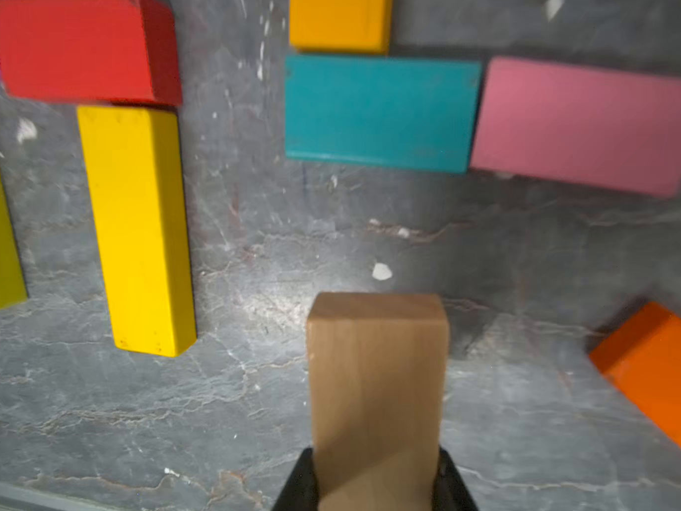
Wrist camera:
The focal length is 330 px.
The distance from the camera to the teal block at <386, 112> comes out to 10.4 cm.
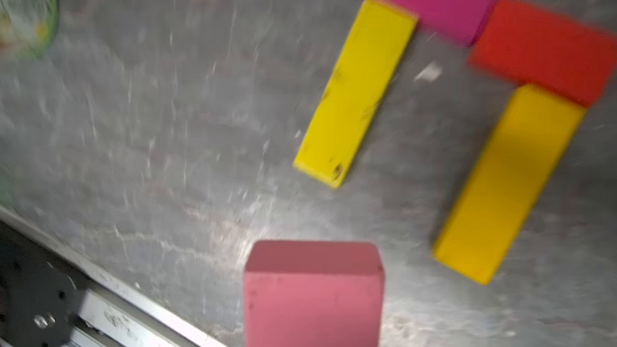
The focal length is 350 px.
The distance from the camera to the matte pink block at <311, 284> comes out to 7.2 cm.
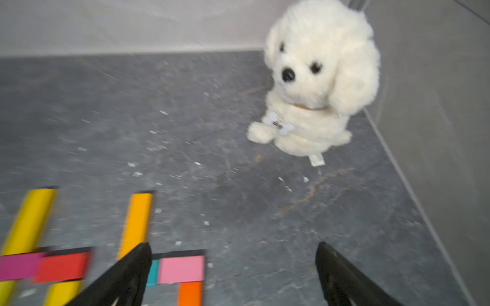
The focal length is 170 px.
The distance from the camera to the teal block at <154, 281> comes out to 23.9 cm.
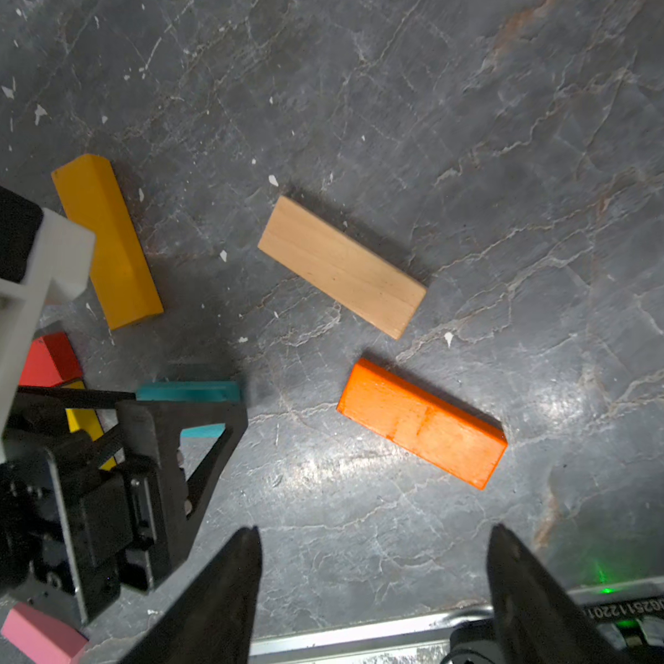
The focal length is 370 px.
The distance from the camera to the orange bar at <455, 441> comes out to 19.9 cm.
